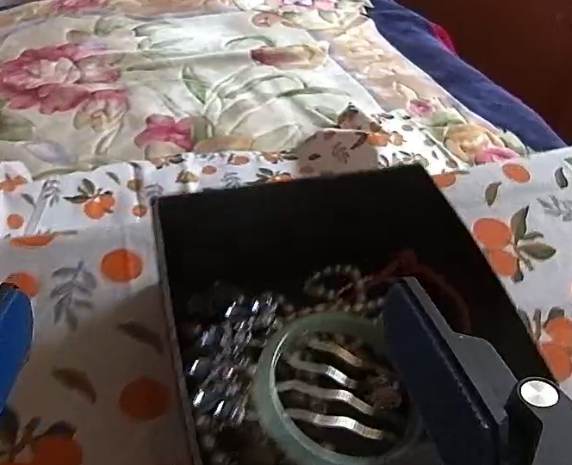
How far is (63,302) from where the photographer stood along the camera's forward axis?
236mm

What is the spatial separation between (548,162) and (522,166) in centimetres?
2.6

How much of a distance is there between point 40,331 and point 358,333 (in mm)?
142

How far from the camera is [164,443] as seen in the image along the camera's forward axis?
0.648 feet

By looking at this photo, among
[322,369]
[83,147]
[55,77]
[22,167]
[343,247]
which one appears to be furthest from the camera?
[55,77]

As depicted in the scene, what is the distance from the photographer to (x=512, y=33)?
144.3 cm

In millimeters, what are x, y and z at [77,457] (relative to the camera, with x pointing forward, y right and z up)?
(187, -78, -93)

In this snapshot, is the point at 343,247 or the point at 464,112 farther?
the point at 464,112

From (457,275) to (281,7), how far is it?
1108 mm

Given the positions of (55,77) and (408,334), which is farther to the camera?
(55,77)

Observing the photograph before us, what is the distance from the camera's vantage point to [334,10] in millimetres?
1191

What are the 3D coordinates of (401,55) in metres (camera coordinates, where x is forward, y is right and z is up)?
(1.065, 0.254, 0.366)

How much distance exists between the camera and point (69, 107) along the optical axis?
82.2cm

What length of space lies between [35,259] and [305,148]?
1.820 feet

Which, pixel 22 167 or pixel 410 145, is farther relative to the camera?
pixel 410 145

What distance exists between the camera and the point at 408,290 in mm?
110

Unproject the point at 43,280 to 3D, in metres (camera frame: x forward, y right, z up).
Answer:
(0.241, -0.118, -0.027)

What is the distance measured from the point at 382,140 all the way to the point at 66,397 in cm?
57.2

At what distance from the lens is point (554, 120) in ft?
4.57

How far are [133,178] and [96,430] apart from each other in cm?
52.3

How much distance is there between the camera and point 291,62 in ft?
3.24

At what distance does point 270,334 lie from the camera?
0.671ft

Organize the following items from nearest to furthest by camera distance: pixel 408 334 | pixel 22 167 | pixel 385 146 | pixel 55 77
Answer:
pixel 408 334 → pixel 22 167 → pixel 385 146 → pixel 55 77
